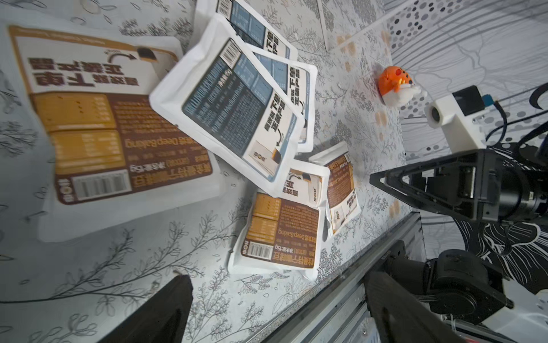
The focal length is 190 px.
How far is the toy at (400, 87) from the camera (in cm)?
40.4
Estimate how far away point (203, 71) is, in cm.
13.9
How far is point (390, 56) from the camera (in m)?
0.568
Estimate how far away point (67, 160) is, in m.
0.090
